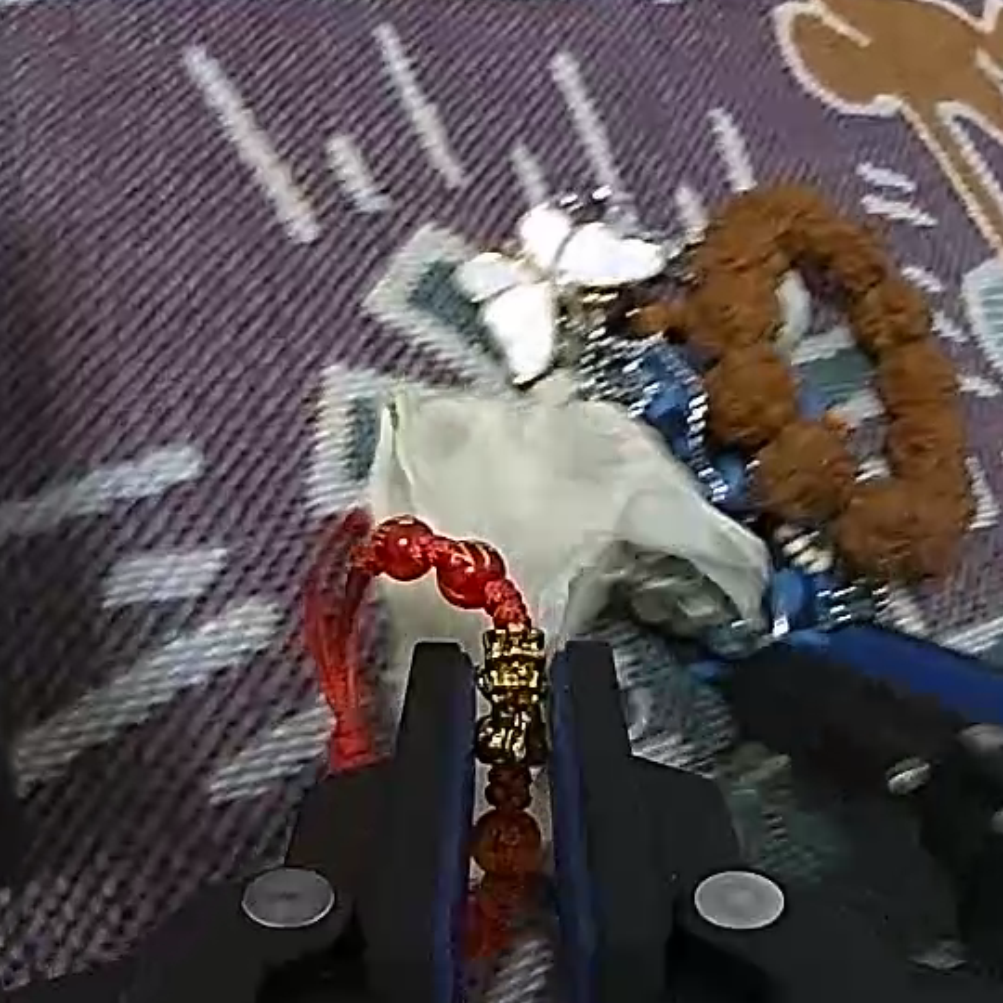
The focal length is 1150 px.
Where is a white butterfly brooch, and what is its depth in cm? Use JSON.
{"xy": [561, 249], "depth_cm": 23.2}
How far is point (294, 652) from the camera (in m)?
0.177
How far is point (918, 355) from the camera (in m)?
0.253
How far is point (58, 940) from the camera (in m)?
0.138
